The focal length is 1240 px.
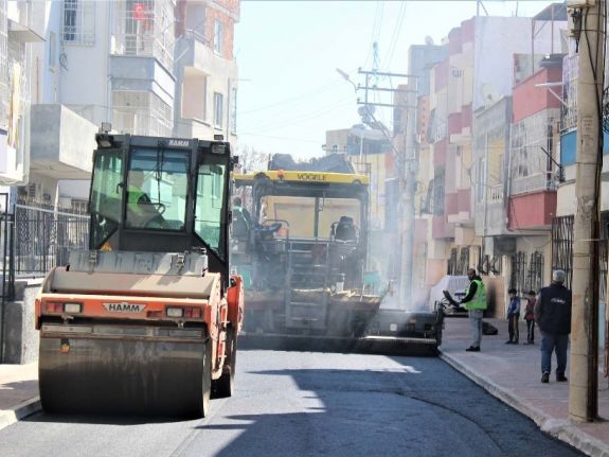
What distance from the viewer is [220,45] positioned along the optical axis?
50388mm

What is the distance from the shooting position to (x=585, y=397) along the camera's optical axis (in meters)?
13.8

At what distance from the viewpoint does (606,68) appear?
21.7 metres

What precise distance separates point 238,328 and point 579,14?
568 cm

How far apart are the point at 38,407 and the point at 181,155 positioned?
3.54 metres

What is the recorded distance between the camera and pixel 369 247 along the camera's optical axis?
80.7ft

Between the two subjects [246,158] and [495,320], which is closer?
[495,320]

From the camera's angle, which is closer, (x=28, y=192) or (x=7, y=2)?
(x=7, y=2)

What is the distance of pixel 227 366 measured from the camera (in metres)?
15.5

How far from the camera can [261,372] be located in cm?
1898

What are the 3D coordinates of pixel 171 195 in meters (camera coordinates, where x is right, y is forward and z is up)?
(-1.63, 15.13, 0.40)

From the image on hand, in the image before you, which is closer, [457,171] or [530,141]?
[530,141]

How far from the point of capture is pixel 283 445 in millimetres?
11530

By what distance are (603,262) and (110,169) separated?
1428cm

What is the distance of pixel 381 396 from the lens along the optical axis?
1626 cm

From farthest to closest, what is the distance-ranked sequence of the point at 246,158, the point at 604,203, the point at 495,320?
the point at 246,158 > the point at 495,320 > the point at 604,203

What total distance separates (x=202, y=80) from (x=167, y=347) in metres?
34.4

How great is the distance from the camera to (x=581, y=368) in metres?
14.0

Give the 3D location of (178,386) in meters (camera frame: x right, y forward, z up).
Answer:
(-1.32, 12.99, -1.66)

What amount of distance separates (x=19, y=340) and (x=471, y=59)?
1322 inches

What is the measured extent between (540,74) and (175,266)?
22.0 meters

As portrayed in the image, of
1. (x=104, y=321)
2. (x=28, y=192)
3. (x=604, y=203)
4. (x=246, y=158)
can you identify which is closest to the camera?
(x=104, y=321)

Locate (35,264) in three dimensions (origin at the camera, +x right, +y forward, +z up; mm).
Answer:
(-4561, 20944, -611)
